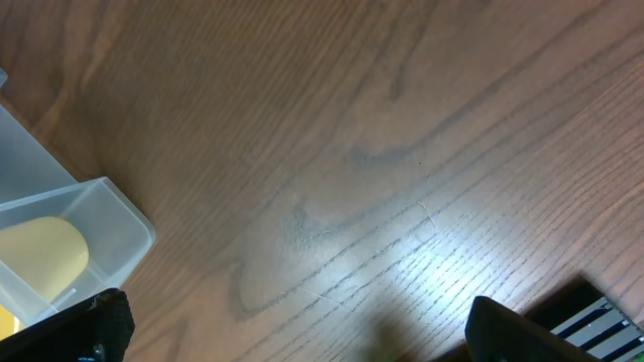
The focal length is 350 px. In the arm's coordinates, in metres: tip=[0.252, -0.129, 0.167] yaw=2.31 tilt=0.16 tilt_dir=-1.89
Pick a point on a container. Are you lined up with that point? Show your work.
Container: at (30, 191)
Where the gripper would land: (314, 173)
Offset right in the image ≈ -0.240 m
Offset up in the image ≈ -0.022 m
Image right, in the arm's axes = (cos(yaw), sin(yaw)) = (cos(2.31), sin(2.31)) = (-0.674, 0.739)
Image up, in the arm's axes = (-sin(yaw), cos(yaw)) = (-0.739, -0.674)
Move = offset right × image right + offset up × image up = -0.240 × (-0.674, 0.739) + (-0.022) × (-0.739, -0.674) = (0.178, -0.163) m
Target = tip + move = (0.252, -0.129) + (0.178, -0.163) = (0.430, -0.292) m
Distance to move = √(0.178² + (-0.163)²) = 0.241 m
Lined up (within 0.02 m)? 0.241 ≥ 0.02, so no
